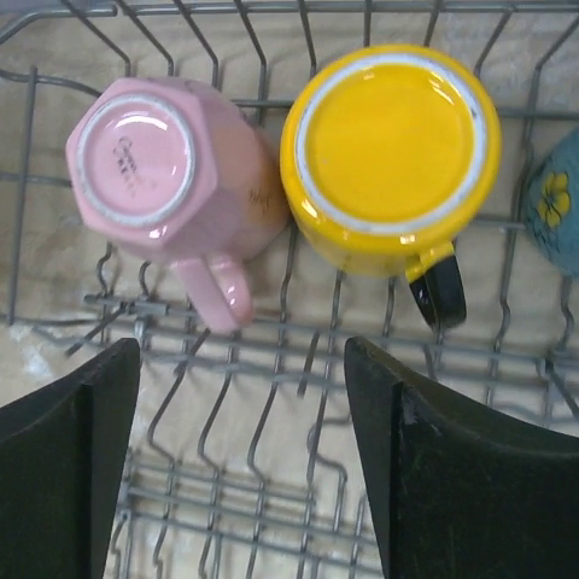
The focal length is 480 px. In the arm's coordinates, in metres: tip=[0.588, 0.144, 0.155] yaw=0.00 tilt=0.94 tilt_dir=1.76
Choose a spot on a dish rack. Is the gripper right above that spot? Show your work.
Dish rack: pixel (249, 518)
Where the gripper would land: (298, 327)
Offset right in the image ≈ -0.030 m
Offset up in the image ≈ -0.116 m
Image right, in the arm's axes = (cos(yaw), sin(yaw)) = (cos(0.00), sin(0.00)) = (1.000, 0.000)
Image up, in the arm's axes = (-sin(yaw), cos(yaw)) = (0.000, 1.000)
Move = offset right × image right + offset up × image up = -0.030 × (1.000, 0.000) + (-0.116) × (0.000, 1.000) = (-0.030, -0.116) m
Goal = tip + move = (0.588, 0.144) + (-0.030, -0.116) = (0.558, 0.028) m
Distance to move = √((-0.030)² + (-0.116)²) = 0.120 m
Lined up (within 0.02 m)? 0.120 ≥ 0.02, so no
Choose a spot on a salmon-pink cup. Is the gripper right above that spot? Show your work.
Salmon-pink cup: pixel (173, 175)
Where the gripper would land: (298, 327)
Offset right in the image ≈ -0.028 m
Offset up in the image ≈ 0.060 m
Image right, in the arm's axes = (cos(yaw), sin(yaw)) = (cos(0.00), sin(0.00)) = (1.000, 0.000)
Image up, in the arm's axes = (-sin(yaw), cos(yaw)) = (0.000, 1.000)
Move = offset right × image right + offset up × image up = -0.028 × (1.000, 0.000) + 0.060 × (0.000, 1.000) = (-0.028, 0.060) m
Goal = tip + move = (0.588, 0.144) + (-0.028, 0.060) = (0.560, 0.204) m
Distance to move = √((-0.028)² + 0.060²) = 0.066 m
Lined up (within 0.02 m)? 0.066 ≥ 0.02, so no
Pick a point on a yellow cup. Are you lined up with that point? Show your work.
Yellow cup: pixel (393, 138)
Where the gripper would land: (298, 327)
Offset right in the image ≈ 0.049 m
Offset up in the image ≈ 0.076 m
Image right, in the arm's axes = (cos(yaw), sin(yaw)) = (cos(0.00), sin(0.00)) = (1.000, 0.000)
Image up, in the arm's axes = (-sin(yaw), cos(yaw)) = (0.000, 1.000)
Move = offset right × image right + offset up × image up = 0.049 × (1.000, 0.000) + 0.076 × (0.000, 1.000) = (0.049, 0.076) m
Goal = tip + move = (0.588, 0.144) + (0.049, 0.076) = (0.637, 0.220) m
Distance to move = √(0.049² + 0.076²) = 0.090 m
Lined up (within 0.02 m)? 0.090 ≥ 0.02, so no
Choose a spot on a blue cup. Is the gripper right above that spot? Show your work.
Blue cup: pixel (572, 196)
Where the gripper would land: (298, 327)
Offset right in the image ≈ 0.122 m
Offset up in the image ≈ 0.058 m
Image right, in the arm's axes = (cos(yaw), sin(yaw)) = (cos(0.00), sin(0.00)) = (1.000, 0.000)
Image up, in the arm's axes = (-sin(yaw), cos(yaw)) = (0.000, 1.000)
Move = offset right × image right + offset up × image up = 0.122 × (1.000, 0.000) + 0.058 × (0.000, 1.000) = (0.122, 0.058) m
Goal = tip + move = (0.588, 0.144) + (0.122, 0.058) = (0.710, 0.202) m
Distance to move = √(0.122² + 0.058²) = 0.135 m
Lined up (within 0.02 m)? 0.135 ≥ 0.02, so no
